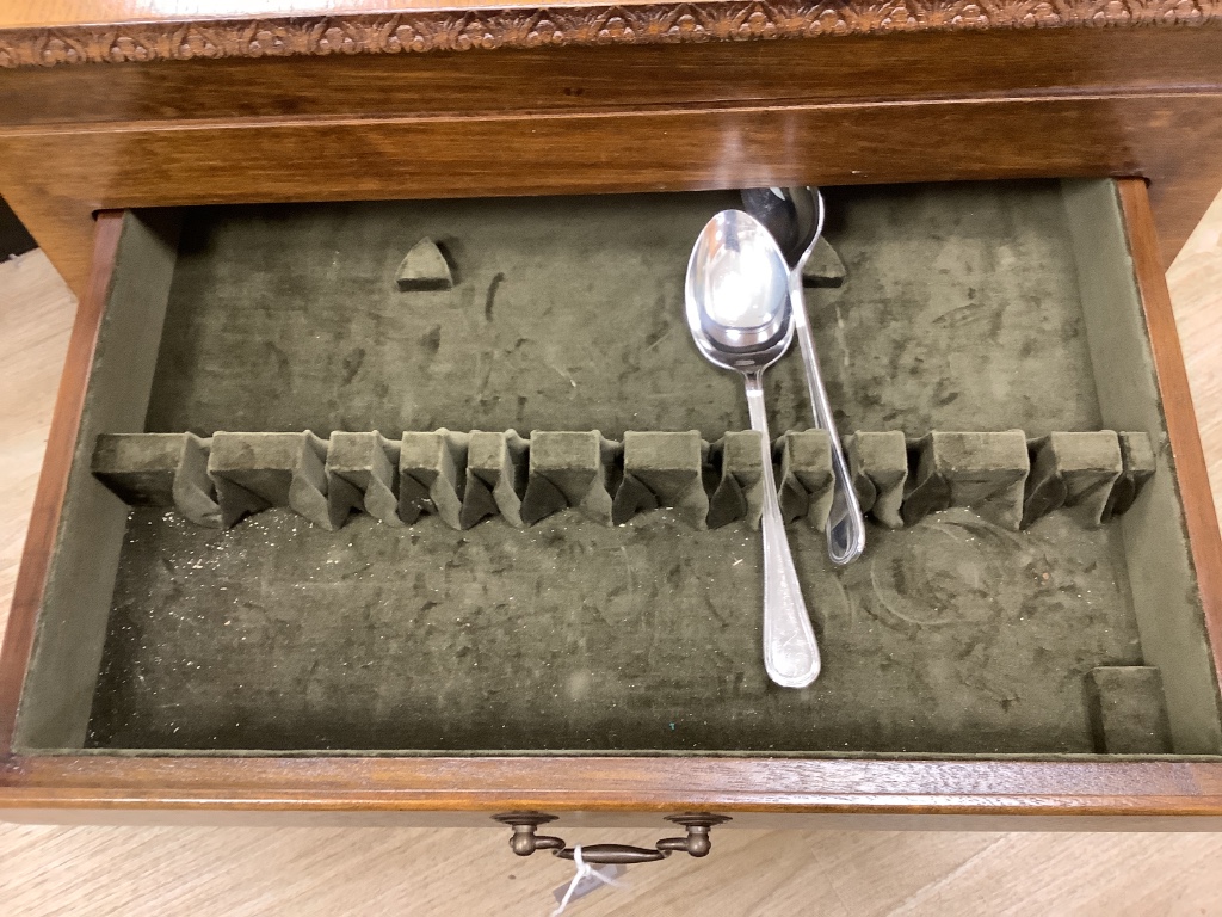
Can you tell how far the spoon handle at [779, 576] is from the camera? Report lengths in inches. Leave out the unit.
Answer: 19.9
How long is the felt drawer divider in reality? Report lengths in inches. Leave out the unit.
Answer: 16.9
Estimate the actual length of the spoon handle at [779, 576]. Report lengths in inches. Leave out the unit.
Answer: 5.0
